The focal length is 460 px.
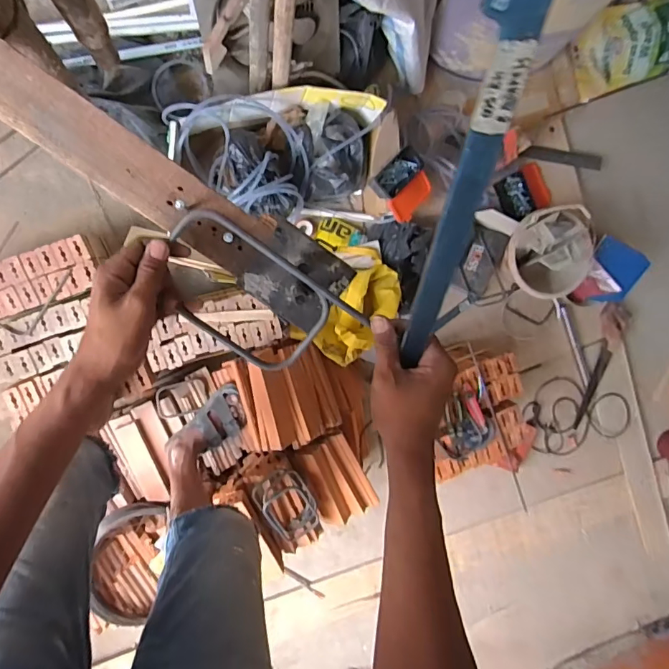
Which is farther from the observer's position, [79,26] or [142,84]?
[142,84]

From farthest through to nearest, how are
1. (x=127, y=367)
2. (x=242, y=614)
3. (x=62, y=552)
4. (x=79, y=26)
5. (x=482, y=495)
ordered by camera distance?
1. (x=482, y=495)
2. (x=242, y=614)
3. (x=62, y=552)
4. (x=79, y=26)
5. (x=127, y=367)

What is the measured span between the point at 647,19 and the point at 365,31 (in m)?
0.87

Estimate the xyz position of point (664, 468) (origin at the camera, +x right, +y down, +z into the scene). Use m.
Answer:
(1.122, 0.450, 1.850)

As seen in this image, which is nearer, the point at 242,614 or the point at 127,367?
the point at 127,367

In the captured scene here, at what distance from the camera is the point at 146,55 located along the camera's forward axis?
1109 mm

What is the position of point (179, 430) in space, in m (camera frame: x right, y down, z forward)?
(-0.415, 0.247, 1.193)

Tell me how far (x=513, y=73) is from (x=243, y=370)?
0.98m

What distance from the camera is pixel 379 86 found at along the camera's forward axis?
1.31 m

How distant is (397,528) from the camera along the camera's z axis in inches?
16.87

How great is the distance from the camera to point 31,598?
0.49 m

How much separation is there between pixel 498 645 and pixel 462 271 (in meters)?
1.32

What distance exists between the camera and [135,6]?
1.11 meters

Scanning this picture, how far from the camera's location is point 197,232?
423mm

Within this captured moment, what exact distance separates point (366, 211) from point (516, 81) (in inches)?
46.34

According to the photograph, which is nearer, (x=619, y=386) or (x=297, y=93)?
(x=297, y=93)

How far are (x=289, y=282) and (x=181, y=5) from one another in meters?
1.14

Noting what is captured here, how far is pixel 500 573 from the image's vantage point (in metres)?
1.76

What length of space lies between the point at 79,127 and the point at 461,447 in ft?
4.07

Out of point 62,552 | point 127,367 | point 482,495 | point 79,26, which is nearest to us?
point 127,367

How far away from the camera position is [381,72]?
1316mm

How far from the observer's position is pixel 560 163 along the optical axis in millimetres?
1558

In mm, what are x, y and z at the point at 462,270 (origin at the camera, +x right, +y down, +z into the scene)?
(373, -204, 1464)
